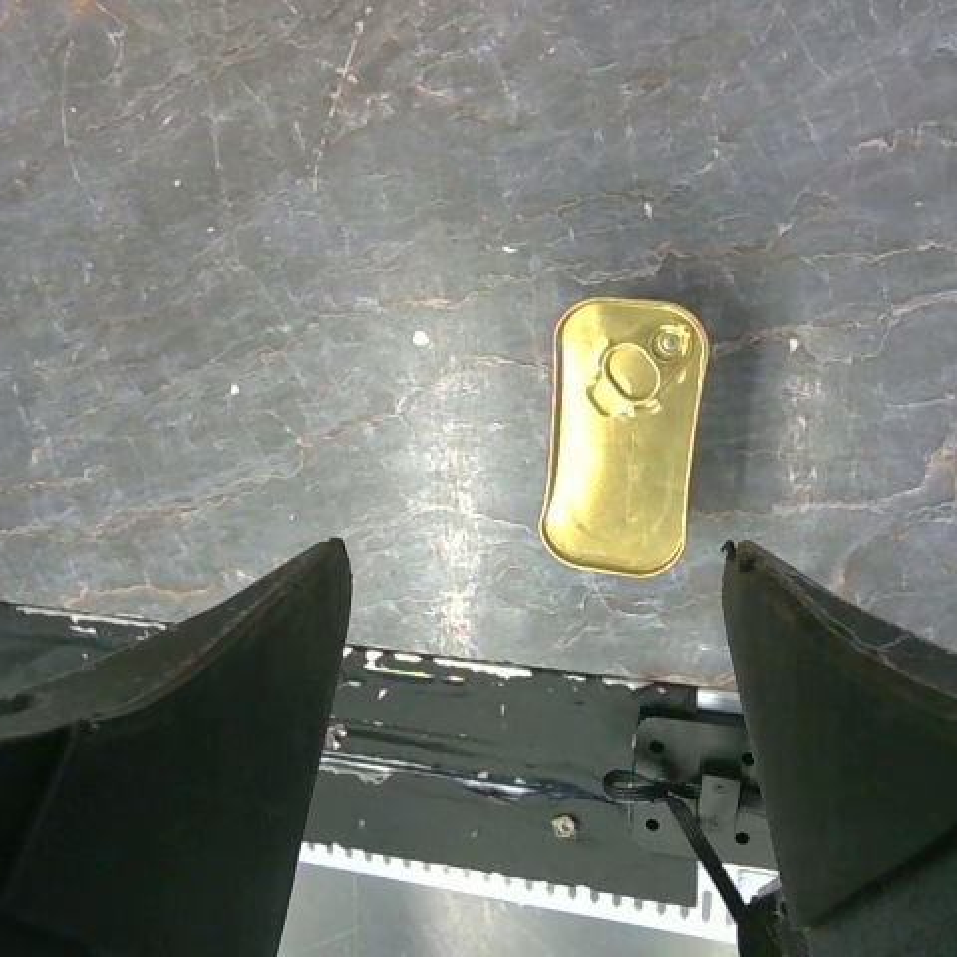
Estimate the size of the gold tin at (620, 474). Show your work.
Real size ≈ 10.0 cm
Opposite edges: (613, 572), (635, 302)
Size in the image = √((635 − 613)² + (572 − 302)²) = 271 px
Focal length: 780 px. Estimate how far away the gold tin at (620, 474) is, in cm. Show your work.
Depth = focal length × real size / size in the image = 780 × 10.0 / 271 = 28.8 cm
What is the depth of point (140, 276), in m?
0.370
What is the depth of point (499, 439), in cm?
34.7
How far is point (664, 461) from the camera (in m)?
0.283
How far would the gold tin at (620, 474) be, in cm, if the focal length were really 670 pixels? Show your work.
Depth = focal length × real size / size in the image = 670 × 10.0 / 271 = 24.7 cm
